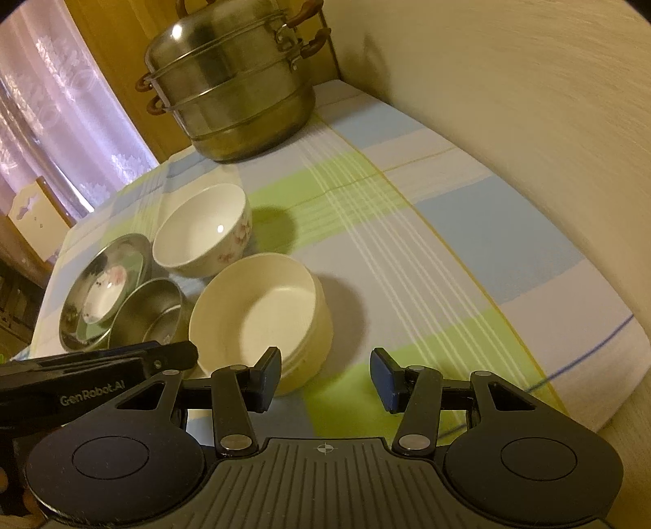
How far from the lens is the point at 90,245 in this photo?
1.737ft

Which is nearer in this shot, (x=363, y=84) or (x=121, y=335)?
(x=121, y=335)

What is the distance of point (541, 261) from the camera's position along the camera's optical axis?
232 millimetres

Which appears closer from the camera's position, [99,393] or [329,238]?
[99,393]

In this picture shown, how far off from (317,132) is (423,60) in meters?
0.222

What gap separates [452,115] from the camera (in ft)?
1.132

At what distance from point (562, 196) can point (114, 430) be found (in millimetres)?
357

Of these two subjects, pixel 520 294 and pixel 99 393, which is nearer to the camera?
pixel 99 393

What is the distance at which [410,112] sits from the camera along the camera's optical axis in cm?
44.7

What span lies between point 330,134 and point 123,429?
499mm

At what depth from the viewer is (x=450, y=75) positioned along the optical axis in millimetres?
295

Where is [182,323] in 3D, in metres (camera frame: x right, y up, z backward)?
(-0.129, -0.038, -0.254)

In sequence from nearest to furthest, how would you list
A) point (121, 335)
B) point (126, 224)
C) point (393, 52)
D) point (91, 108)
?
point (121, 335) < point (393, 52) < point (126, 224) < point (91, 108)

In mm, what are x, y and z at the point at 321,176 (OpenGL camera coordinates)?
(-4, 142, -396)

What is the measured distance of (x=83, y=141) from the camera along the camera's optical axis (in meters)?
1.109

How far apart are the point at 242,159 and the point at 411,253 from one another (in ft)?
1.218

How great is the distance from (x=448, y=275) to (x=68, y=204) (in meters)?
1.899

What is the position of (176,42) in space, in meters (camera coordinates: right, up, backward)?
(-0.223, 0.362, -0.312)

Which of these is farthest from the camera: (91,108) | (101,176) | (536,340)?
(101,176)

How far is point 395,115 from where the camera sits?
1.471 feet

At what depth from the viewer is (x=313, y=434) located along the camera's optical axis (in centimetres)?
21.1

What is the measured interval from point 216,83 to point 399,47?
285 millimetres

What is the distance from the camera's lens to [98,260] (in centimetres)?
41.9
